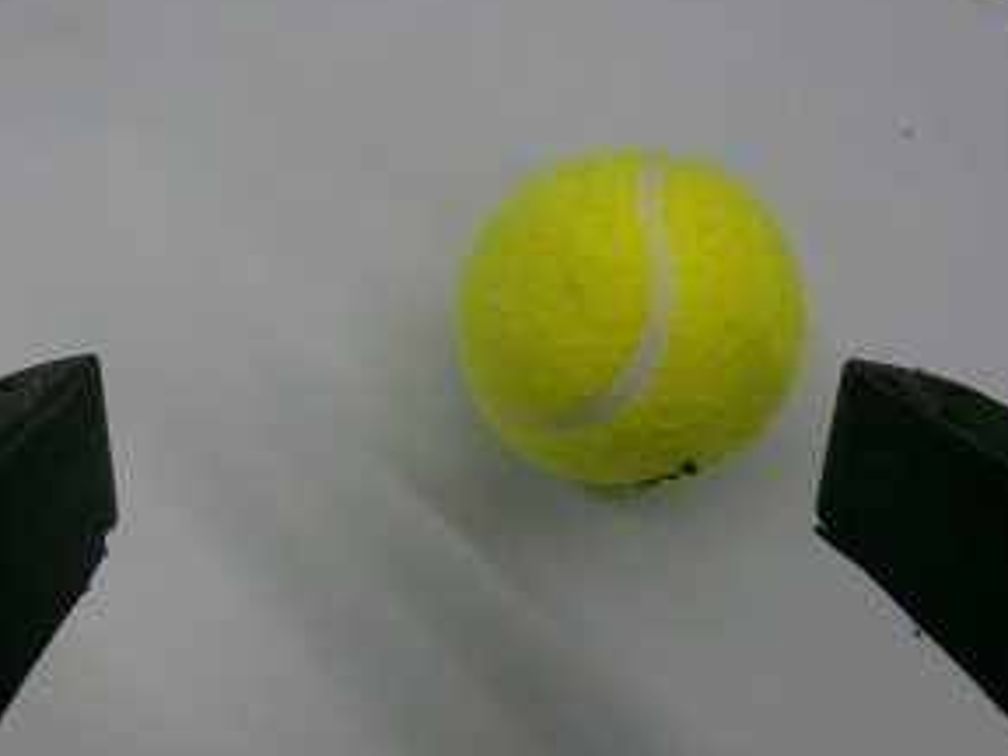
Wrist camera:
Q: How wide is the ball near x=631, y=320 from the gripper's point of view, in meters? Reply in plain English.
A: Width-wise, the ball near x=631, y=320 comes in at 0.061 m.
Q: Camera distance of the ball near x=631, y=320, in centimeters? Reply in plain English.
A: The estimated depth of the ball near x=631, y=320 from the camera is 12.4 cm.
